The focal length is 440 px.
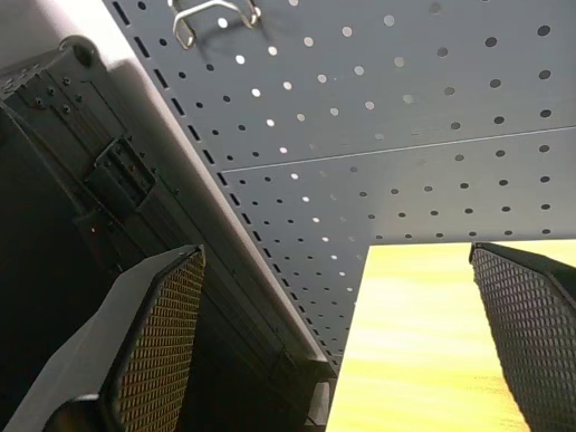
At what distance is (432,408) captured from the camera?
0.271 metres

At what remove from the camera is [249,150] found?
387 mm

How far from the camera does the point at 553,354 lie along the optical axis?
7.2 centimetres

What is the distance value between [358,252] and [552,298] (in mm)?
367

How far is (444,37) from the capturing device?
25.7 cm

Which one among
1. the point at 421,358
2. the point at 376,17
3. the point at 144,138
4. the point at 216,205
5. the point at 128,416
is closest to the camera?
the point at 128,416

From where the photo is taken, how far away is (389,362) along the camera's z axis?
307 millimetres

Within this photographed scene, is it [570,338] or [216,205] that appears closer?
[570,338]

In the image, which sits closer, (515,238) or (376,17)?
(376,17)

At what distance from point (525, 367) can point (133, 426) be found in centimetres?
6.9

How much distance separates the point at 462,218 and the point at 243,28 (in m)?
0.221

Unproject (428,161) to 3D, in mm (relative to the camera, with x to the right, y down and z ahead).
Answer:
(104, -41, 325)

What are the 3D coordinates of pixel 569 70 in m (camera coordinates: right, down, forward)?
(0.161, -0.083, 0.245)

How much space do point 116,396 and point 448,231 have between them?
348 millimetres

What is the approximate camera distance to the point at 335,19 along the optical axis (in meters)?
0.271

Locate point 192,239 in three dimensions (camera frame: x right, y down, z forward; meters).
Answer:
(-0.106, 0.026, 0.496)

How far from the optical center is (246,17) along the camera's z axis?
29.0 centimetres

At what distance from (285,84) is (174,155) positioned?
0.171 m

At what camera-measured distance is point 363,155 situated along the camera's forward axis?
0.345 metres

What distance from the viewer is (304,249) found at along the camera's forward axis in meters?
0.473

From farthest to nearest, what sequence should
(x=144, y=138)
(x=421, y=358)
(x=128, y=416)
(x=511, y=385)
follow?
1. (x=144, y=138)
2. (x=421, y=358)
3. (x=511, y=385)
4. (x=128, y=416)

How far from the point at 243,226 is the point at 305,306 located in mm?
163

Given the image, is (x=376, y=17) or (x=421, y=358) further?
(x=421, y=358)
